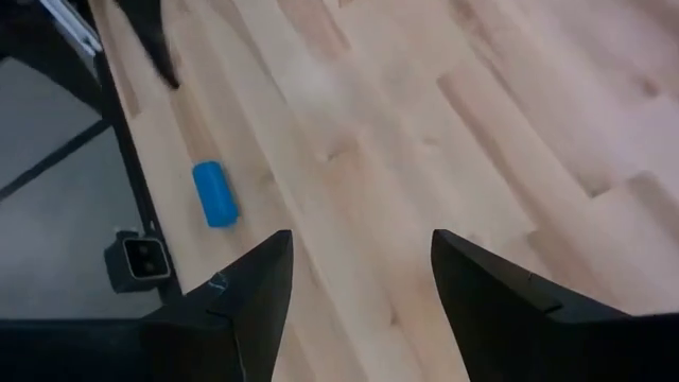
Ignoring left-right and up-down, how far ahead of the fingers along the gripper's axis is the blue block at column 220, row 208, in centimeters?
Roughly 20.2 centimeters
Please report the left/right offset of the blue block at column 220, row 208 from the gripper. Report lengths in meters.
Left: 0.122 meters
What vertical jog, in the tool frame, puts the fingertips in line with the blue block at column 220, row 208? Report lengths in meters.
Down: 0.075 meters
